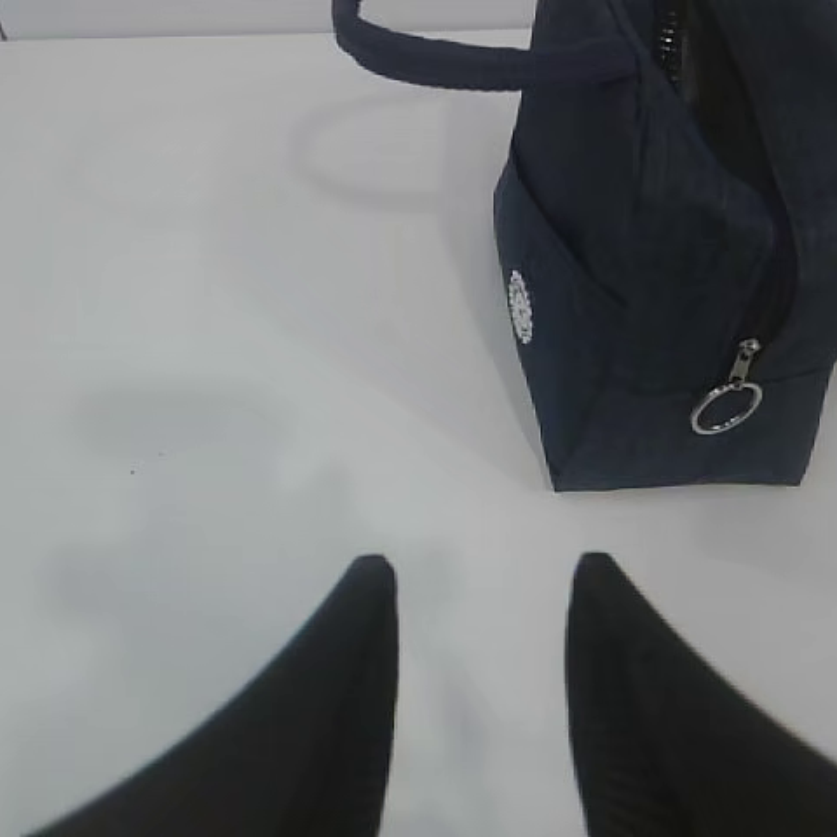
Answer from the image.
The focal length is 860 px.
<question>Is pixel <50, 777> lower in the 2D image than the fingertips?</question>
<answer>Yes</answer>
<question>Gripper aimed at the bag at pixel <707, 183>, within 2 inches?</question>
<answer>No</answer>
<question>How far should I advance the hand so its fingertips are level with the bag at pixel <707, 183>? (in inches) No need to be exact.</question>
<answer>About 8 inches</answer>
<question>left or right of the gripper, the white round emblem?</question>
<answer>Right</answer>
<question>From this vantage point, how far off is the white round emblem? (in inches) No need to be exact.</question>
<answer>About 16 inches</answer>
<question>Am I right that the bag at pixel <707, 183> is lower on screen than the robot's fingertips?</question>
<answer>No</answer>
